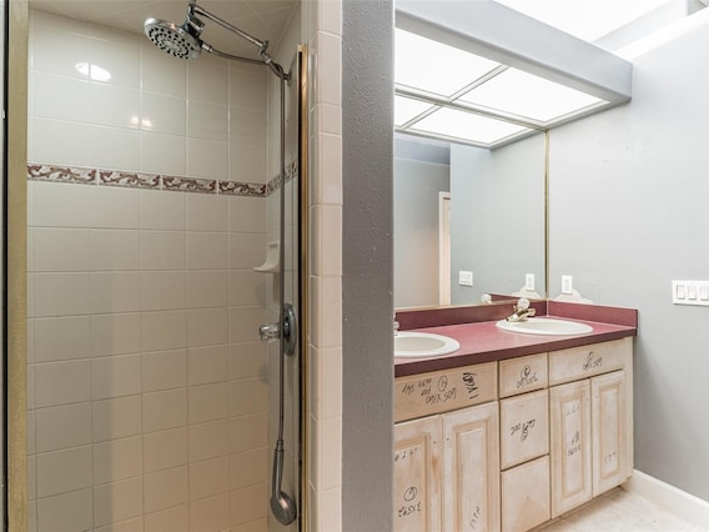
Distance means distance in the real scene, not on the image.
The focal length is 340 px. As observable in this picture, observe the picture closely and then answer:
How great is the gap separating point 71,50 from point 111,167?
0.43 meters

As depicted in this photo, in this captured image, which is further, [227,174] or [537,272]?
[537,272]

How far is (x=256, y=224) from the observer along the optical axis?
5.27 feet

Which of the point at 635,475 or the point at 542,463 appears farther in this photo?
the point at 635,475

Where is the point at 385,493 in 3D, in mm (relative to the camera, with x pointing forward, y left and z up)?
(935, -86, -621)

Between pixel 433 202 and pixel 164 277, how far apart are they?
1.33m

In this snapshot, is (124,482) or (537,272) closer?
(124,482)

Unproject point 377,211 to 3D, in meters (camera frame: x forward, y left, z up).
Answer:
(0.92, -0.06, 0.15)

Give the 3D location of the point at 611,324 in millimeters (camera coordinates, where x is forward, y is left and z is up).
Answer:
(1831, -1419, -321)

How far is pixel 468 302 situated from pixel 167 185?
1.60 meters

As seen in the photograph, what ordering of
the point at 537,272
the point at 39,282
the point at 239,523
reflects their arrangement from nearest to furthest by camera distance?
the point at 39,282 < the point at 239,523 < the point at 537,272

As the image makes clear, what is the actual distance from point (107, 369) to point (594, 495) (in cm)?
220

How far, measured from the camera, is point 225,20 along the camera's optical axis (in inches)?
52.6

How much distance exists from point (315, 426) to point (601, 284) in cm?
184

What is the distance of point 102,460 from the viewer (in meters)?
1.40

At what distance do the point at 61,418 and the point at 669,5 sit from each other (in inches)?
144

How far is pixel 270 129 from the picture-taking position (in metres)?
1.55

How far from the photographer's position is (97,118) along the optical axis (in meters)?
1.38

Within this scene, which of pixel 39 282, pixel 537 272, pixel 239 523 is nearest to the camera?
pixel 39 282

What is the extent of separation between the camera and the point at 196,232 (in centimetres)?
153

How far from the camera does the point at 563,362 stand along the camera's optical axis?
4.80ft

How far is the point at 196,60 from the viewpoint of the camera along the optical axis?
149 centimetres

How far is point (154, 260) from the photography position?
1.47 meters
